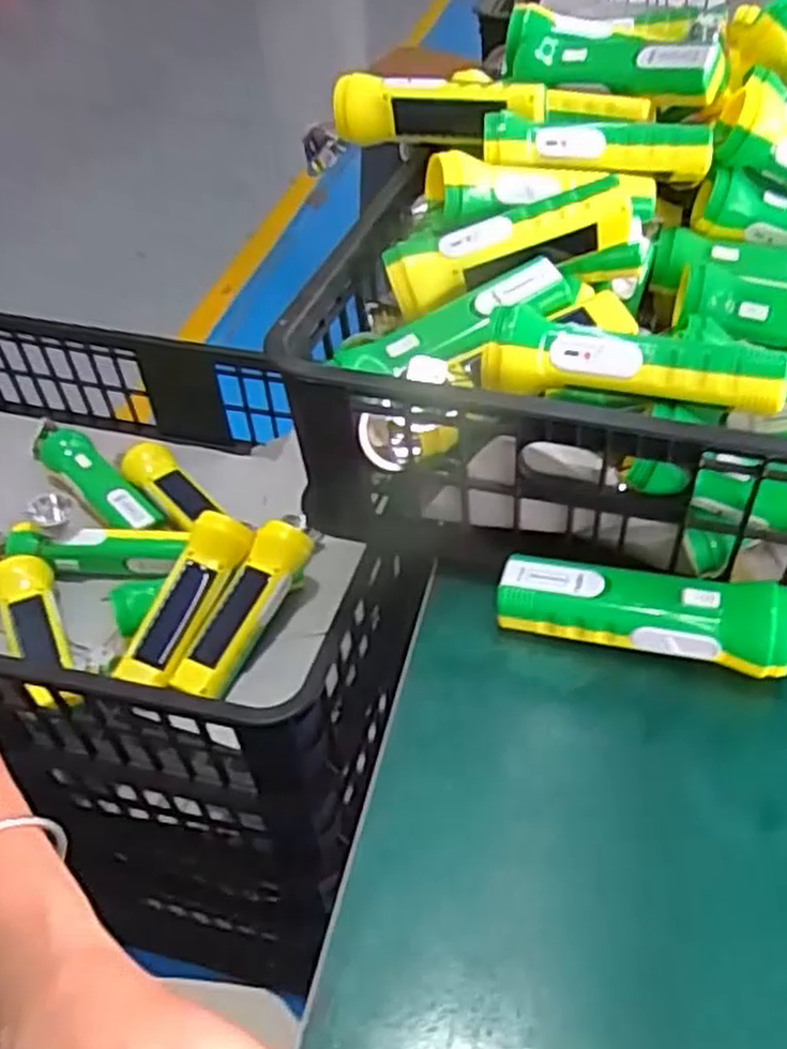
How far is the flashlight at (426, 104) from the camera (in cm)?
63.2
